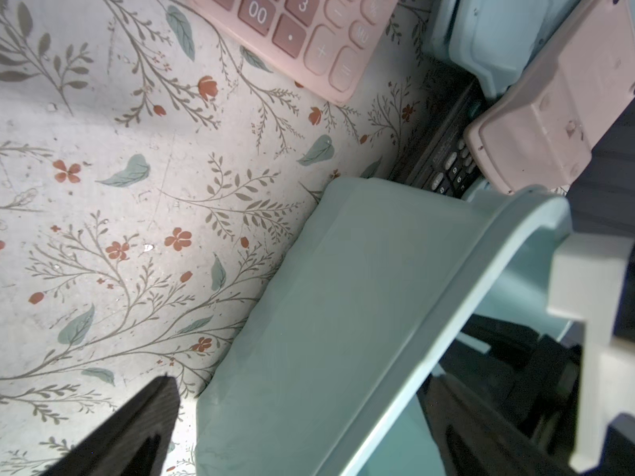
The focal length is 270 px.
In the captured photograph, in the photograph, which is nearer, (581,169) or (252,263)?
(252,263)

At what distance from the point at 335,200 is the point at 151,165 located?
0.125 metres

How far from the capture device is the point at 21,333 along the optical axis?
0.150m

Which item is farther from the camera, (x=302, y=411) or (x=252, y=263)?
(x=252, y=263)

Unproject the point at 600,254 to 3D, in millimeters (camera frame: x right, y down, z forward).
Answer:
(112, 6, 114)

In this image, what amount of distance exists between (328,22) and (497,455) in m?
0.197

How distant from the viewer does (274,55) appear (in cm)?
15.6

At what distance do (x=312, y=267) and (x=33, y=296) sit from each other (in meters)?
0.170

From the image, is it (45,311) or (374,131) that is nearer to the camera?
(45,311)

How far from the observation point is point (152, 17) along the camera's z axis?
0.130 meters

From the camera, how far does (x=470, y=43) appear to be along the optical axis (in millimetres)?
174

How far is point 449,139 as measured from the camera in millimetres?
248

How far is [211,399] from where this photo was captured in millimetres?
217

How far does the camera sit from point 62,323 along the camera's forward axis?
0.160 m

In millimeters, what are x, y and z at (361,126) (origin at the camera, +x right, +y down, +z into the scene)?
(36, -86, 225)

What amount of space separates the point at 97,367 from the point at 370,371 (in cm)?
19.6

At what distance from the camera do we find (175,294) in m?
0.193
